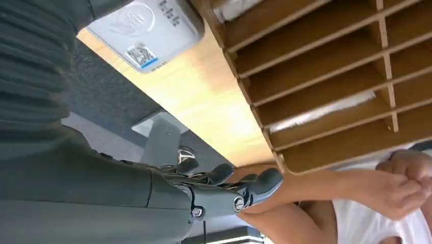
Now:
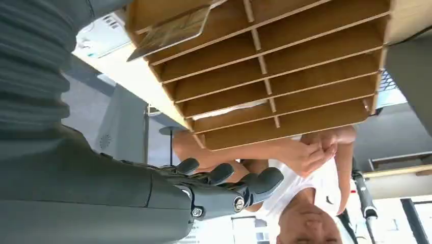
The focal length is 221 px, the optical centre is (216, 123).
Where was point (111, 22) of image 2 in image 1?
[172, 18]
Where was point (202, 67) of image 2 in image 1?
[295, 46]
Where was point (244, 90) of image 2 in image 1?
[345, 80]
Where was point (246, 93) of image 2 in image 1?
[350, 84]
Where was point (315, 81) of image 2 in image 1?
out of view
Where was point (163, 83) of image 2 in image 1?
[239, 75]
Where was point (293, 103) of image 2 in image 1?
[419, 91]
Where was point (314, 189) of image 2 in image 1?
[399, 239]
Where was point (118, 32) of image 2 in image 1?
[181, 30]
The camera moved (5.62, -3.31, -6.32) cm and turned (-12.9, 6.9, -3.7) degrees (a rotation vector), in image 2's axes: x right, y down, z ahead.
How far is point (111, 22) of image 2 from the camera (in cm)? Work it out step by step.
Match in image 1: (172, 18)
Lens distortion: small
With the camera's turn undone = (172, 18) rotated by (12.9, -6.9, 3.7) degrees = (144, -61)
Disparity in y = -61 - 22 = -83 px
Pixels from centre = -61 - 123 = -184 px
Depth = (focal length * move down - pixels from centre * move ahead) / disparity = (221 * (-3.31) - (-184) * (-6.32)) / (-83) = (-731.51 - 1162.88) / (-83) = -1894.39 / (-83) = 22.8 cm
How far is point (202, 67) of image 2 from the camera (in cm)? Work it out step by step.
Match in image 1: (295, 46)
Lens distortion: small
With the camera's turn undone = (295, 46) rotated by (12.9, -6.9, 3.7) degrees = (280, -6)
Disparity in x = 280 - 202 = 78 px
Pixels from centre = 280 - 216 = 64 px
Depth = (focal length * move right - pixels from centre * move ahead) / disparity = (221 * 5.62 - 64 * (-6.32)) / 78 = (1242.02 - (-404.48)) / 78 = 1646.5 / 78 = 21.1 cm
